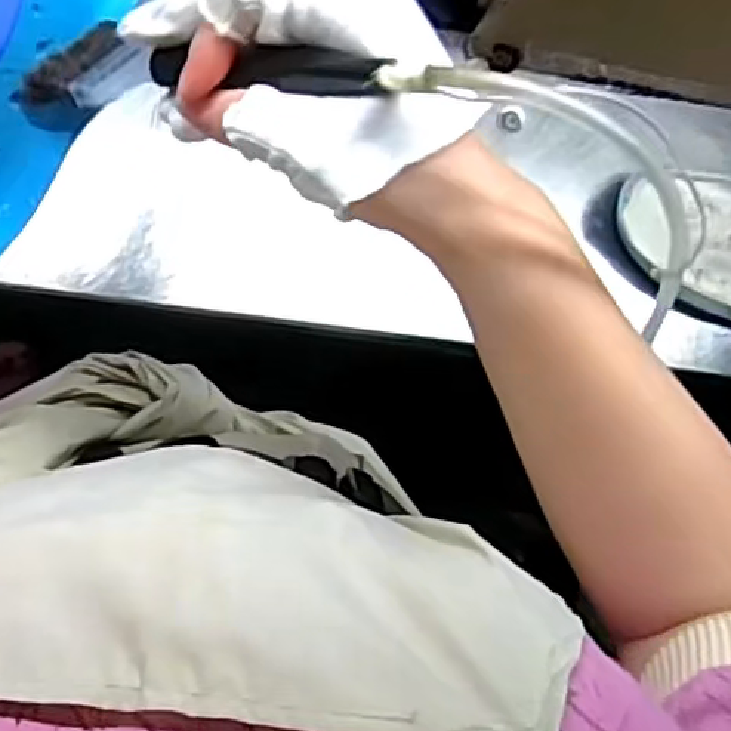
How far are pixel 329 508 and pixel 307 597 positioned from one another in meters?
0.06

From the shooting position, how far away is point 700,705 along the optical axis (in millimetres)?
300

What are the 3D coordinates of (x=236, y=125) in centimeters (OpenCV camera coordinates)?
(-4.2, -7.6, 29.2)

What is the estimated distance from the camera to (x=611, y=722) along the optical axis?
0.838ft

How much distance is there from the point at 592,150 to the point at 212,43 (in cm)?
49.6

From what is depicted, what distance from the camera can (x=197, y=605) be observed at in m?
0.25

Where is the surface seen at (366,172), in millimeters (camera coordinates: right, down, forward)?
(-1, -59, 287)

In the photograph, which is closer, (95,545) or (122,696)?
(122,696)

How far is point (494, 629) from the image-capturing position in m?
0.28

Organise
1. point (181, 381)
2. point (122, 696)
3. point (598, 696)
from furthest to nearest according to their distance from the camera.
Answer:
point (181, 381), point (598, 696), point (122, 696)

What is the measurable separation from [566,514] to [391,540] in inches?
3.36

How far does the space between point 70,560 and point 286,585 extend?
63 mm

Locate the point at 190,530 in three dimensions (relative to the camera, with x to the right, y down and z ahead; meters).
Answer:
(-0.055, 0.051, 0.280)

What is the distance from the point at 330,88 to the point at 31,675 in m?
0.20

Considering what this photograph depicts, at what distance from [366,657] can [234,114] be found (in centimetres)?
17.1

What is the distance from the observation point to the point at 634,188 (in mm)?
716

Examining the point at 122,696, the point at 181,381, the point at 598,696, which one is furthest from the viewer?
the point at 181,381

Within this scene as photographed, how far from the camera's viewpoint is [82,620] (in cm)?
24.6

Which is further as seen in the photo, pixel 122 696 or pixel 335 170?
pixel 335 170

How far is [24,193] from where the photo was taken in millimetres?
361

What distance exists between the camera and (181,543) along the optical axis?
0.895ft

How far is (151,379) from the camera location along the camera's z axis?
17.85 inches
